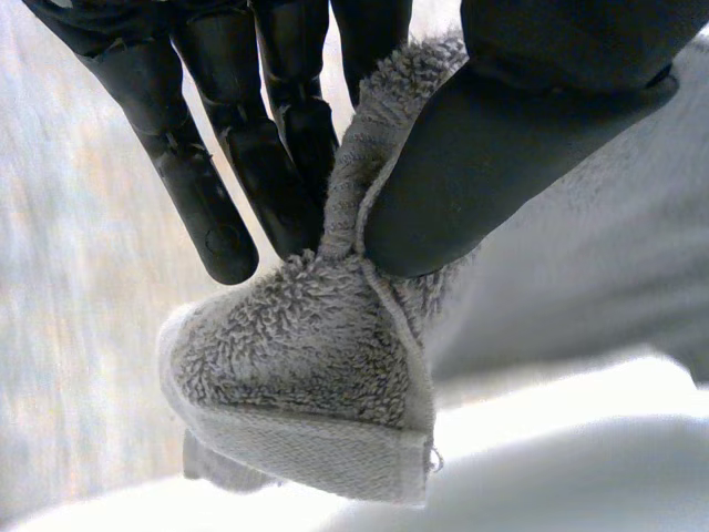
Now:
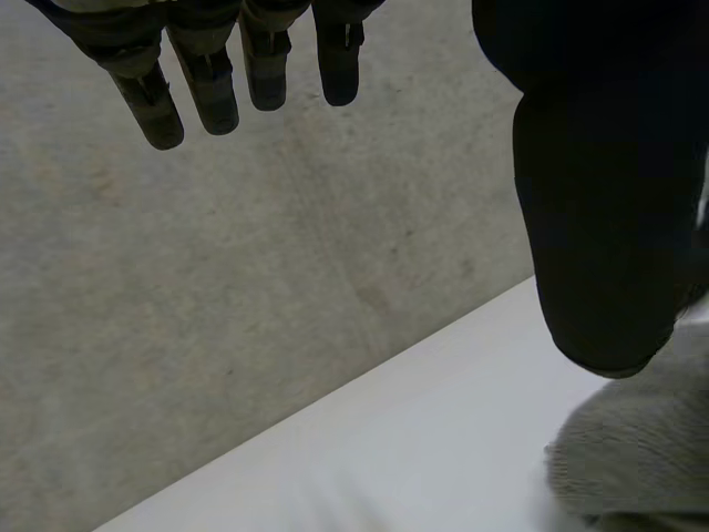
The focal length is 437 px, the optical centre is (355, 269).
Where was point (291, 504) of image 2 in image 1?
out of view
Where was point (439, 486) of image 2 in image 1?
out of view
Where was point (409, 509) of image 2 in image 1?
out of view
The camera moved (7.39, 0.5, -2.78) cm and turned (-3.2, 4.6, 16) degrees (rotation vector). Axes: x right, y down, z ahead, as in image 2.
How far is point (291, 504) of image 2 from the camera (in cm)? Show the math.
In image 1: out of view, so can't triangulate
Depth ≈ 43.7 cm
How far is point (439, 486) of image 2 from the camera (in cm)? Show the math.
In image 1: out of view, so can't triangulate
Depth ≈ 37.8 cm
